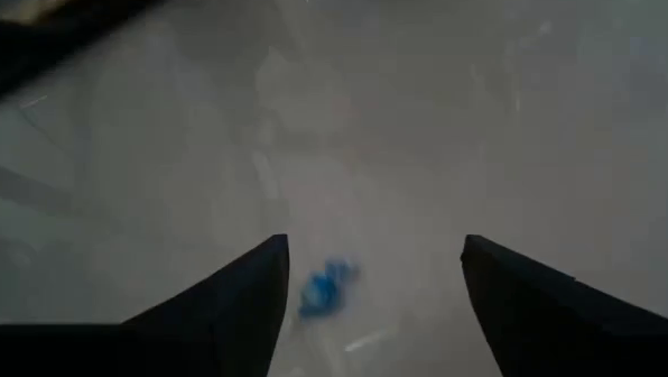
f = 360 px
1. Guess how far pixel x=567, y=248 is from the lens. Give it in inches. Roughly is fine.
Approximately 7 inches.
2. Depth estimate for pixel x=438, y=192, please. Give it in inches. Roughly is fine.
Estimated at 9 inches.
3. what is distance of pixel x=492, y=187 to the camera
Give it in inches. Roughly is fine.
Around 8 inches.
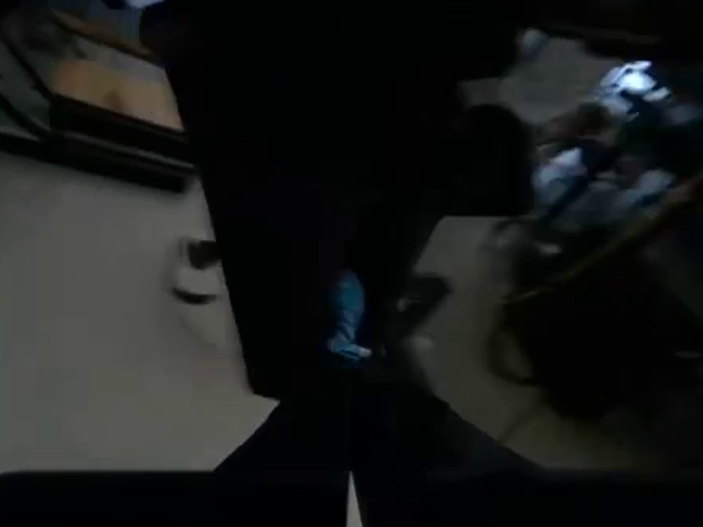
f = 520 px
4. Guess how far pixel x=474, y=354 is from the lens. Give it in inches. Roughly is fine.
Approximately 85 inches.
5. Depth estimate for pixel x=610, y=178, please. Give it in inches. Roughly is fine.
Estimated at 117 inches.
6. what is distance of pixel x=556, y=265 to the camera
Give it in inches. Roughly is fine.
Around 96 inches.
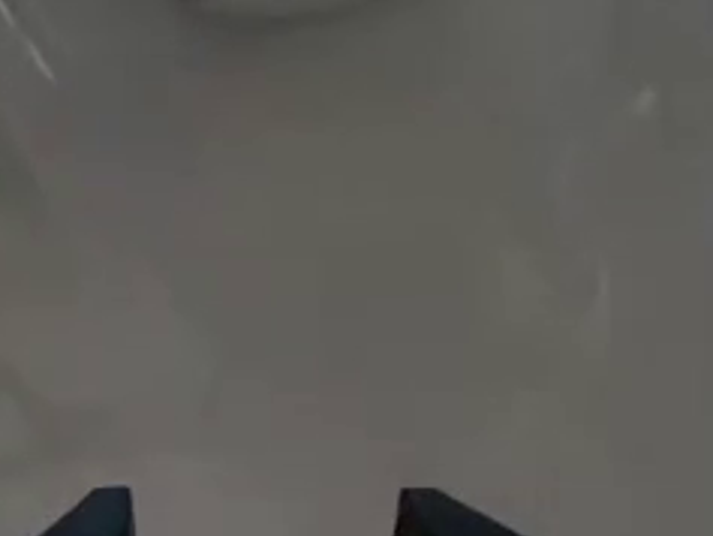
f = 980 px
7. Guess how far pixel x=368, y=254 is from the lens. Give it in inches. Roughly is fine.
Approximately 11 inches.
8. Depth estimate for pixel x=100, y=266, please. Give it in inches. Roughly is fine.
Estimated at 12 inches.
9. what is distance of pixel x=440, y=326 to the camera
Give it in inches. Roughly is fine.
Around 11 inches.
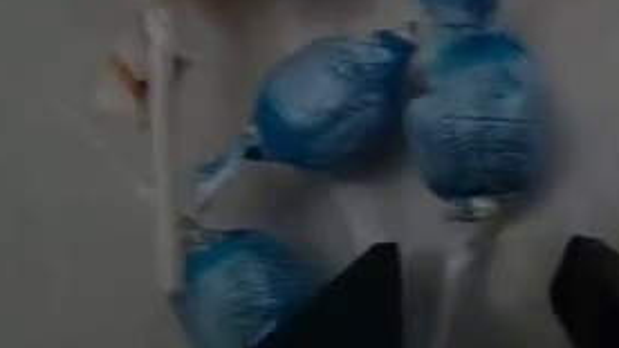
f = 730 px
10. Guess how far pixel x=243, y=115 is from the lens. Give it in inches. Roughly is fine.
Approximately 5 inches.
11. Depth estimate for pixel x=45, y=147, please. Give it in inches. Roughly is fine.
Estimated at 6 inches.
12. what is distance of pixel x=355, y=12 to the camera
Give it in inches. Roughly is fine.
Around 5 inches.
